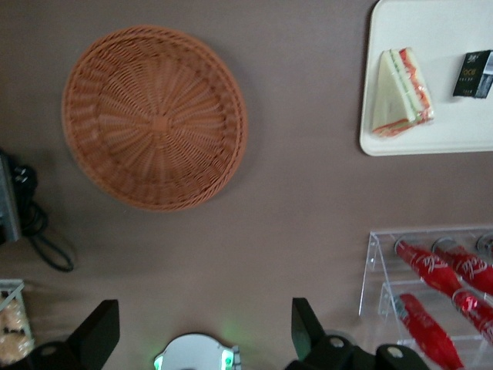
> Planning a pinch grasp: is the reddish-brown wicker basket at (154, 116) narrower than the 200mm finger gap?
Nope
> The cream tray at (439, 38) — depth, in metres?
Maybe 0.510m.
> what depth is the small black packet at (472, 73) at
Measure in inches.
Looks like 19.8in.
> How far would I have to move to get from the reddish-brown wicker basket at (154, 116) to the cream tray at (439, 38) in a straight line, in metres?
Looks like 0.508m.
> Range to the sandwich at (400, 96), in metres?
Its depth is about 0.472m.
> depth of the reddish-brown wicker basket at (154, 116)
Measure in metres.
0.515m or so.
